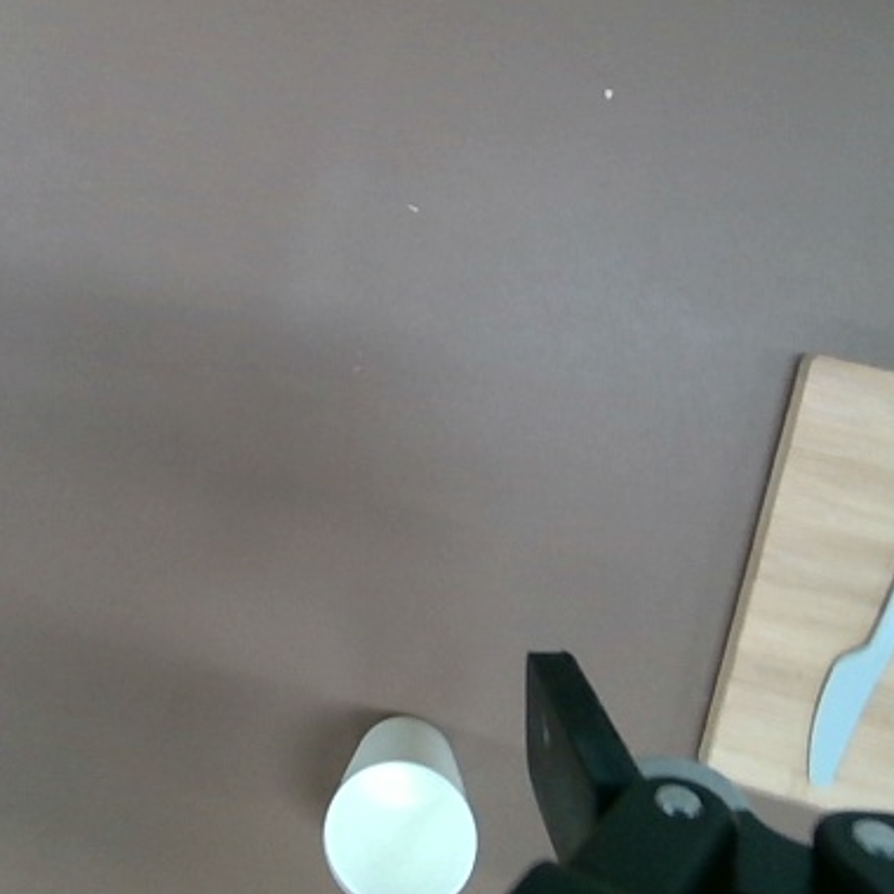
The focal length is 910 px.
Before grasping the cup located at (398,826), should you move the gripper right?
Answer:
yep
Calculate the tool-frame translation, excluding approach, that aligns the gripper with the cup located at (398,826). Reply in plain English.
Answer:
The in-plane displacement from the gripper axis to the cup located at (398,826) amounts to 0.054 meters right and 0.224 meters down.
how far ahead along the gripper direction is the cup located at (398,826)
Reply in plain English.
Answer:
The fingertips would draw level with the cup located at (398,826) after a forward move of 0.274 meters.
